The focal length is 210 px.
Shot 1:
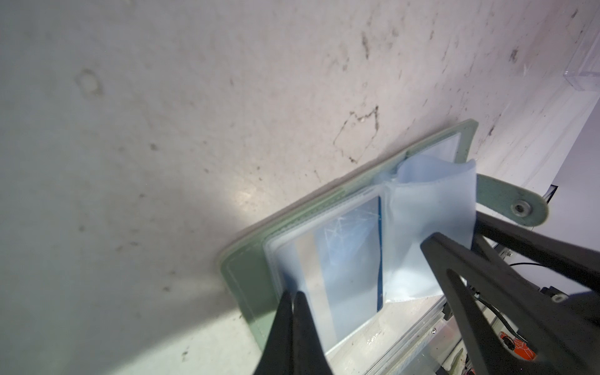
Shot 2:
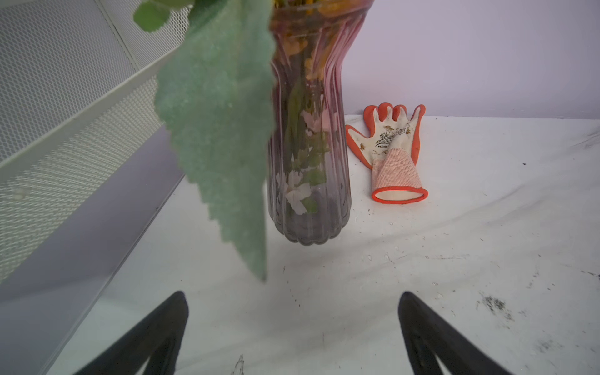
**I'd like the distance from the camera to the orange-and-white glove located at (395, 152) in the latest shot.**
about 0.309 m

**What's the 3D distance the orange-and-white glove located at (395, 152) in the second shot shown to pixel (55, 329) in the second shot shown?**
about 0.450 m

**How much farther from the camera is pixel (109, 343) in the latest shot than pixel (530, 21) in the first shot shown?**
0.092 m

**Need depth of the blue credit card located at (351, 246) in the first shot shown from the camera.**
about 0.111 m

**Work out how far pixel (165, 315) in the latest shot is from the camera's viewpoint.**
about 0.079 m

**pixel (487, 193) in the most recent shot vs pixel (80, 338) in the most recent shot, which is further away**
pixel (487, 193) in the most recent shot

